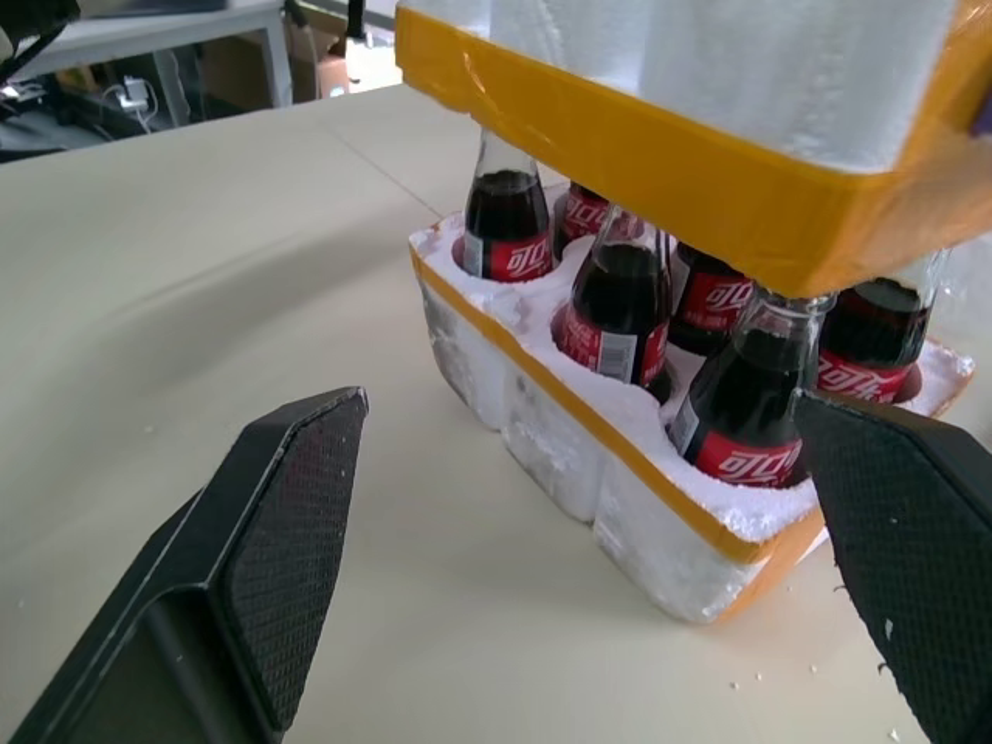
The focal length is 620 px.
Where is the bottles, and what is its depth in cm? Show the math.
Pixel: (620, 309)
Opposite edges: (594, 371), (657, 252)
Size in pixels = sqrt((657 - 594)^2 + (371 - 252)^2) = 135 px
Real size ≈ 6.0 cm
Distance from the camera = focal length * real size / size in pixels = 620 * 6.0 / 135 = 27.6 cm
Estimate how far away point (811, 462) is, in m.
0.10
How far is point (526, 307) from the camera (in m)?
0.31
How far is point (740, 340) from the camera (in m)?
0.22
